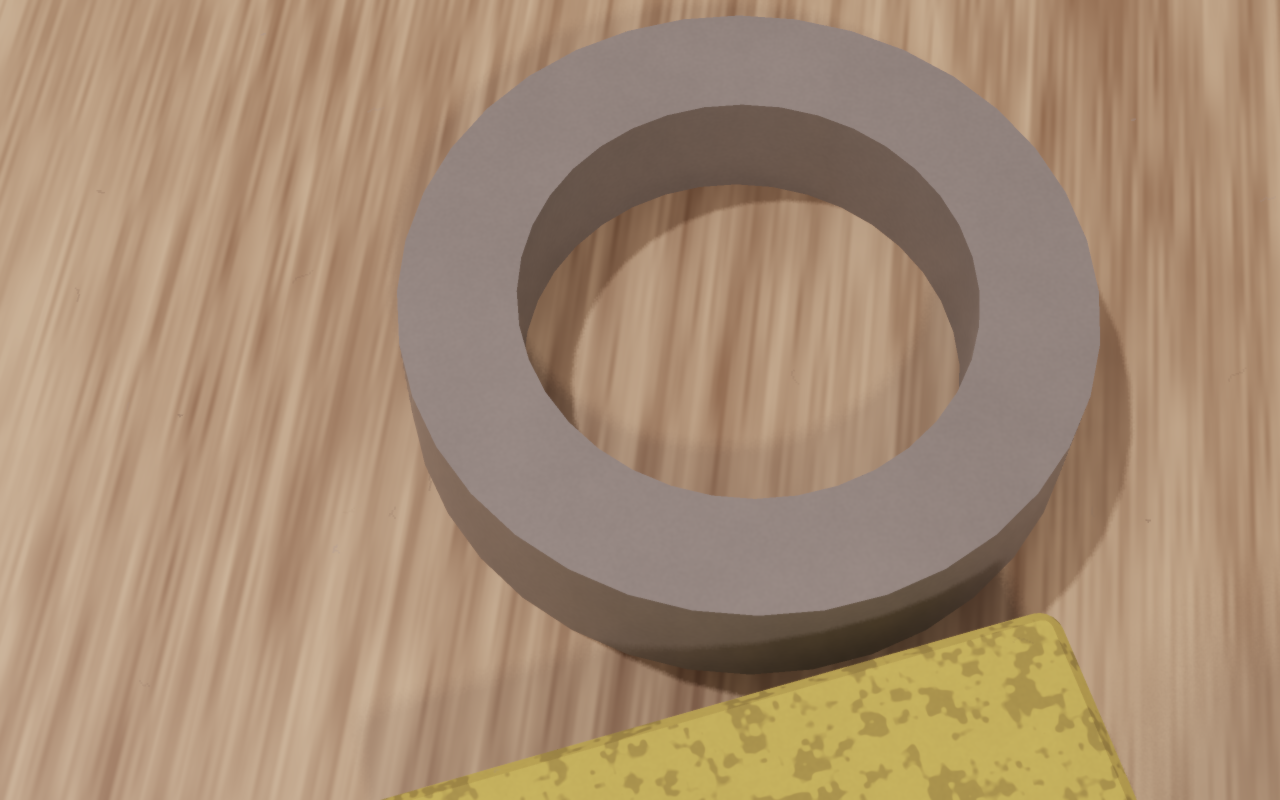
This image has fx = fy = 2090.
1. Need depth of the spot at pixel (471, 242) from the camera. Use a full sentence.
The depth of the spot at pixel (471, 242) is 34.8 centimetres.
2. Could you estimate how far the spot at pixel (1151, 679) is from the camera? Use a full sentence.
The z-distance from the camera to the spot at pixel (1151, 679) is 33.6 centimetres.
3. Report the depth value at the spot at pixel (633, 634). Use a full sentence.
The scene depth at the spot at pixel (633, 634) is 33.0 centimetres.
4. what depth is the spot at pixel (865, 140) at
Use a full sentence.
The distance between the lens and the spot at pixel (865, 140) is 36.0 centimetres.
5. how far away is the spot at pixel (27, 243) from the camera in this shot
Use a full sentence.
The spot at pixel (27, 243) lies at roughly 37.6 centimetres from the camera.
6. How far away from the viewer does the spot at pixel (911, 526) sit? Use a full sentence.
The depth of the spot at pixel (911, 526) is 32.3 centimetres.
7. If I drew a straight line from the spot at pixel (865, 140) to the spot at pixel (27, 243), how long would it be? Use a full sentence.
As the crow flies, the spot at pixel (865, 140) to the spot at pixel (27, 243) is 15.1 centimetres.
